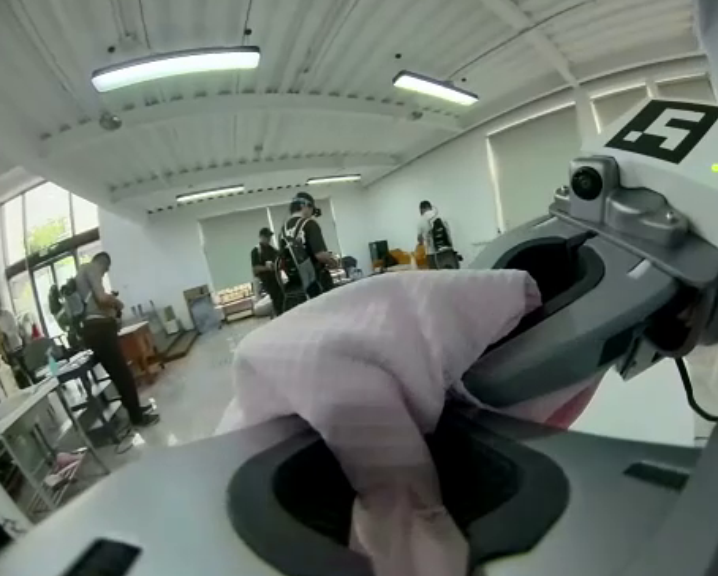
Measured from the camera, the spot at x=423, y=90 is 200.4 centimetres away.
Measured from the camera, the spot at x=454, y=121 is 327.5 centimetres away.
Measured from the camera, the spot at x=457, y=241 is 453.1 centimetres away.
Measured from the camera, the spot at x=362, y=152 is 454.3 centimetres away.
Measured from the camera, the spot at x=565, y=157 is 244.3 centimetres away.
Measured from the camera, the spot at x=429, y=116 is 304.7 centimetres away.
